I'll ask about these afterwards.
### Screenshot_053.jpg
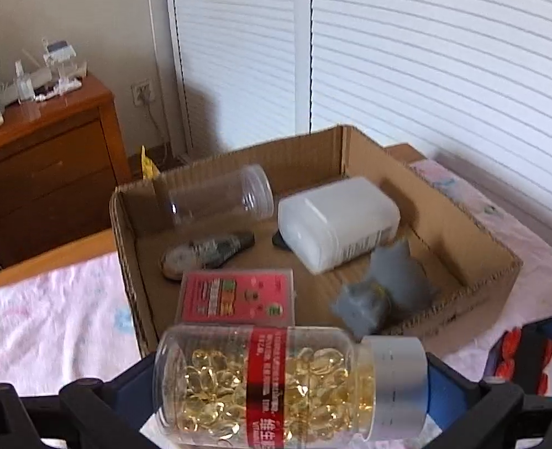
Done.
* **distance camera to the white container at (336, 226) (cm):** 31
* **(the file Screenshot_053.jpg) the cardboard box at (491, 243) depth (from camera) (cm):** 27
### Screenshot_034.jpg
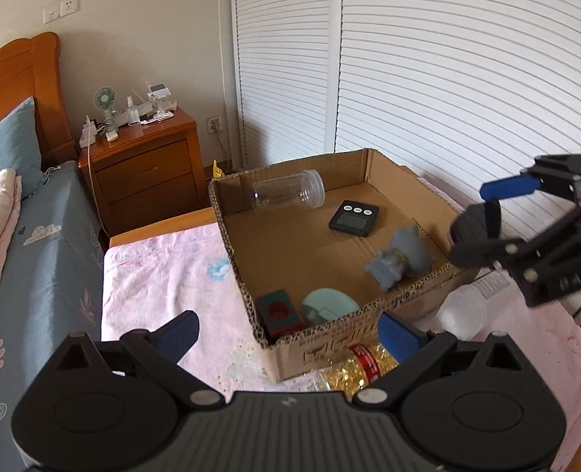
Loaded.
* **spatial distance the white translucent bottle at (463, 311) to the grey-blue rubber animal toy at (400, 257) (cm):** 8
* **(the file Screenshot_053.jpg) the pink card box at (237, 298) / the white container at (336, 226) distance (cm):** 9
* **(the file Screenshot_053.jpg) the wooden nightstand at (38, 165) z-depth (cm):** 94
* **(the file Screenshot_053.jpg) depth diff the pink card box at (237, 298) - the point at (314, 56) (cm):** -46
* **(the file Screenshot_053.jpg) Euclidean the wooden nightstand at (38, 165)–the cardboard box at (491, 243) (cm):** 104
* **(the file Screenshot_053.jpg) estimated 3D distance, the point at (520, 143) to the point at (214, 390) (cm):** 53
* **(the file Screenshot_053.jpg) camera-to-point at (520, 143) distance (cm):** 48
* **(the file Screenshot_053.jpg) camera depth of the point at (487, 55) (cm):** 47
